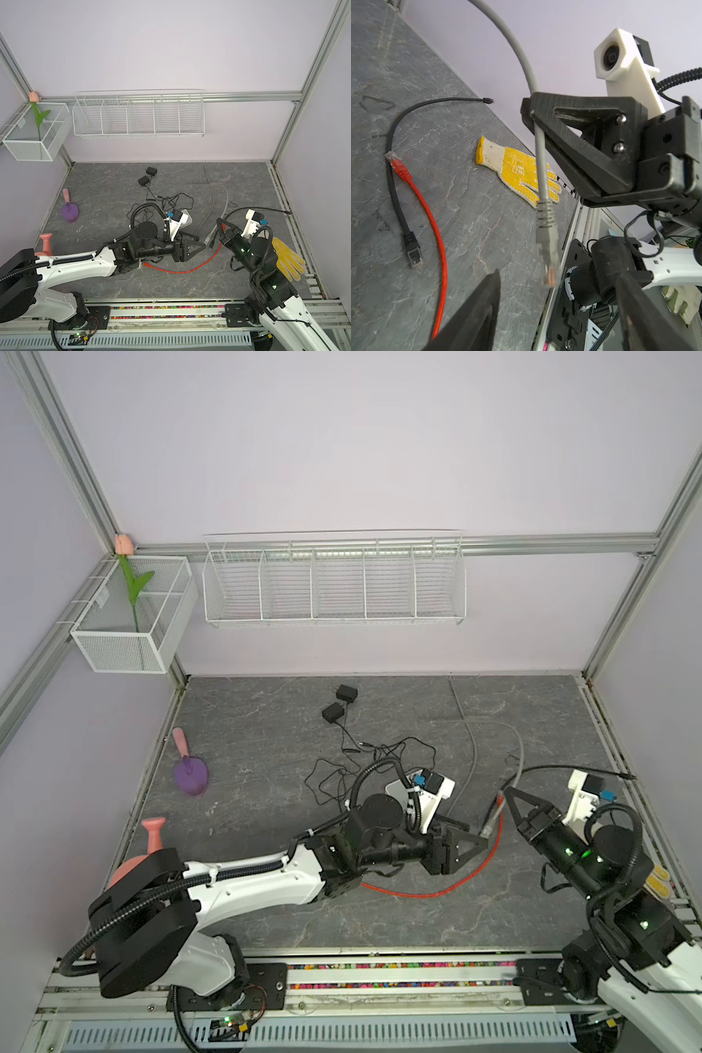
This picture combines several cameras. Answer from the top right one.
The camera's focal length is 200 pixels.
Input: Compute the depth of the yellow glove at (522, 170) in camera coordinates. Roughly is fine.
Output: 46 centimetres
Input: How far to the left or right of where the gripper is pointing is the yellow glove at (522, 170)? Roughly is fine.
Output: left 7 centimetres
